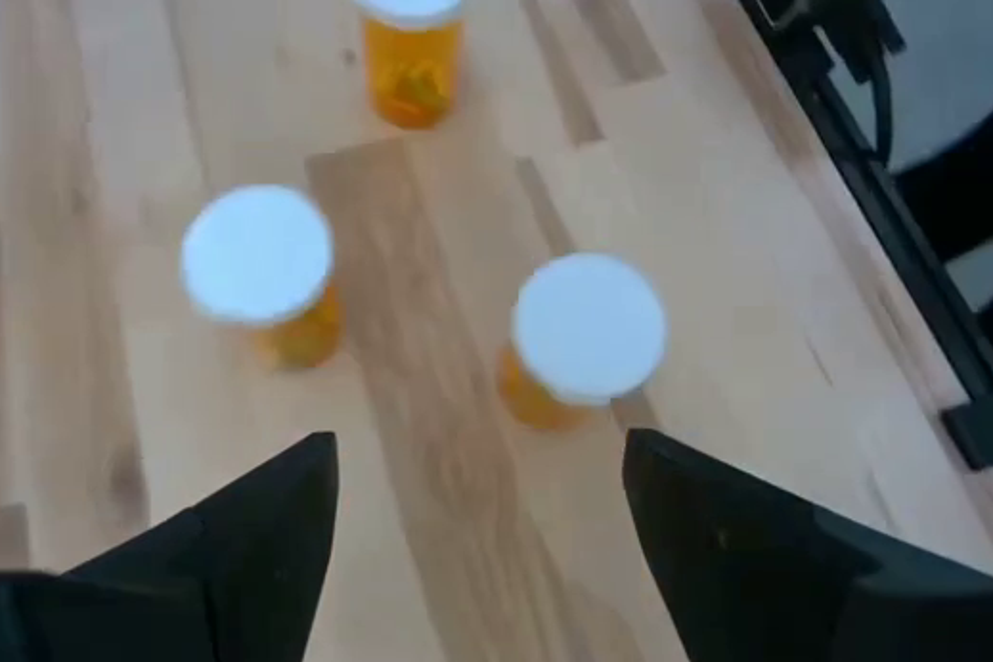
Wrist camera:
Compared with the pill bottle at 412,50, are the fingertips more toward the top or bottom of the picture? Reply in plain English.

The fingertips are nearer the bottom of the picture than the pill bottle at 412,50.

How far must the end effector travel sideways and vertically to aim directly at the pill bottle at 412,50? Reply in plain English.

About 0.018 m to the left and 0.082 m up.

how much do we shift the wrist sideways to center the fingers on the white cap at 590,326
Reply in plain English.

Just about 0.036 m to the right.

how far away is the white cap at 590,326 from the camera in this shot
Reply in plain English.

0.183 m, roughly.

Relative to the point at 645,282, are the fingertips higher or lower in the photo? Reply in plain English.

In the photo, the fingertips appear lower than the point at 645,282.

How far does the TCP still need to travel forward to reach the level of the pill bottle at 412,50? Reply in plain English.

The pill bottle at 412,50: 0.164 m.

